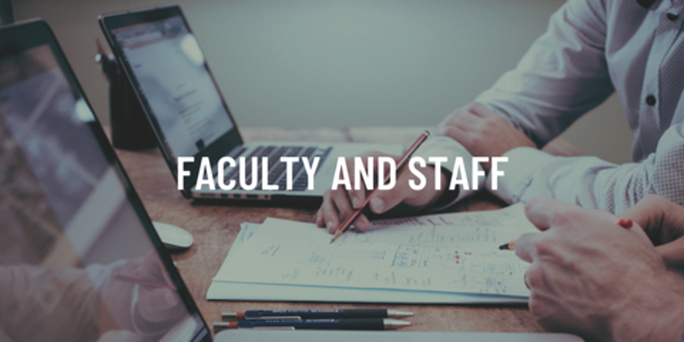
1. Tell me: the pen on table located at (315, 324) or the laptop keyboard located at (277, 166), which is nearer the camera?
The pen on table is closest.
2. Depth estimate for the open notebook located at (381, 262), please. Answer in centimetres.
Close to 39.4cm.
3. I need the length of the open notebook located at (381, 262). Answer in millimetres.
Best guess, 240mm.
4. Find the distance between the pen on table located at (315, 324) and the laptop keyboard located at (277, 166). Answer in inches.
11.1in
